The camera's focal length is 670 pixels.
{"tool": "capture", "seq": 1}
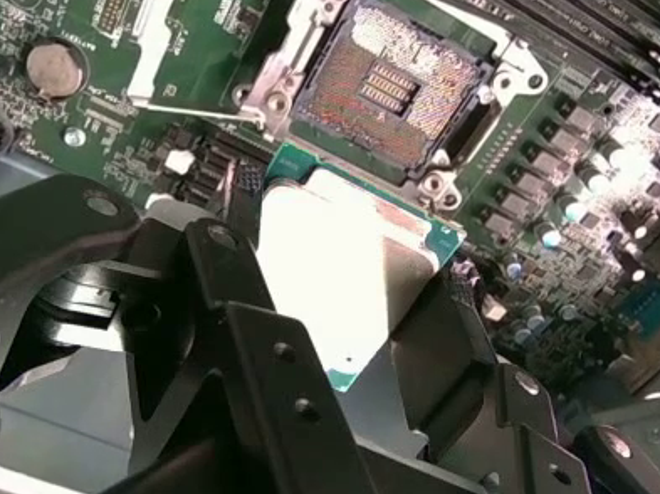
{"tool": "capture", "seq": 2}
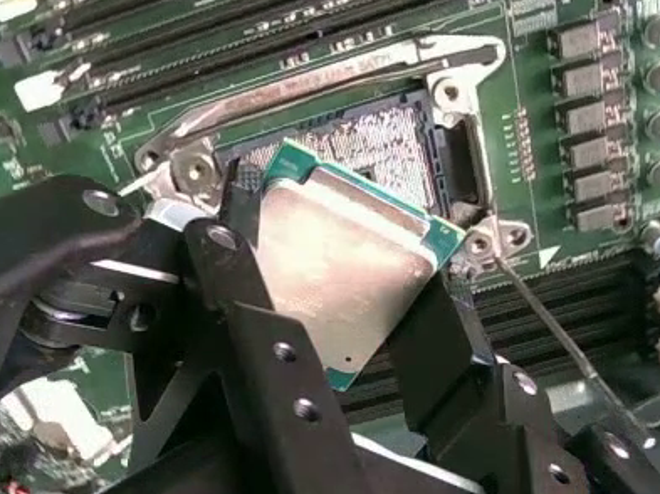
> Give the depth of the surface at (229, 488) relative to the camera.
0.072 metres
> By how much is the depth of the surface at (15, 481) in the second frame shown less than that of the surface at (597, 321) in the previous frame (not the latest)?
0.102 metres
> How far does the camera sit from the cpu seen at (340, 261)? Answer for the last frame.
0.145 metres
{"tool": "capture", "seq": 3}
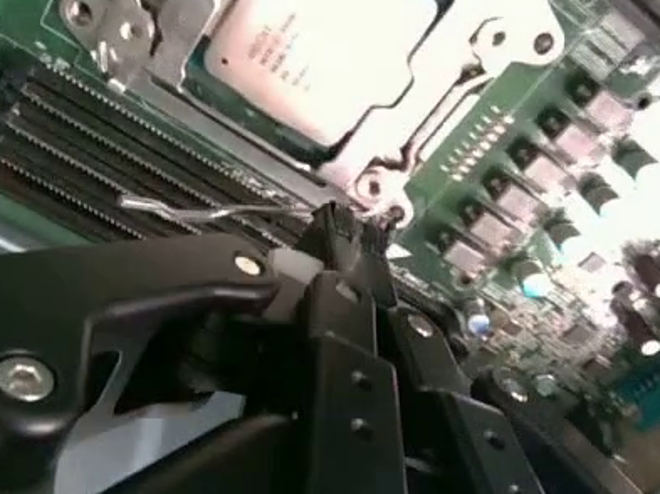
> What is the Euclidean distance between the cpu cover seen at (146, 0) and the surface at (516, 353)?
0.150 metres
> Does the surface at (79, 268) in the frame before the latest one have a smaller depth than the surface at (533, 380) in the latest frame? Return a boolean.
True
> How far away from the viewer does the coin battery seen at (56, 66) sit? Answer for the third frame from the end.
0.240 metres
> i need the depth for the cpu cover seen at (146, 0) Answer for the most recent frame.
0.149 metres
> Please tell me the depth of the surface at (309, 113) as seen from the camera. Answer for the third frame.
0.162 metres
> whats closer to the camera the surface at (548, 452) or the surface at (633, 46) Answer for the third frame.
The surface at (548, 452)
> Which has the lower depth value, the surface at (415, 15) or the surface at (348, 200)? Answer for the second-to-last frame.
The surface at (348, 200)
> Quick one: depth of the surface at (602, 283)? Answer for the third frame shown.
0.203 metres
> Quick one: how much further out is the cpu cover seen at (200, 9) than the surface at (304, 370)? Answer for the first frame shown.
0.150 metres
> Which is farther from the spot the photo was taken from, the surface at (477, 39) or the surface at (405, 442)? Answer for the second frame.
The surface at (405, 442)
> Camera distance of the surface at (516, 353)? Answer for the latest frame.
0.215 metres
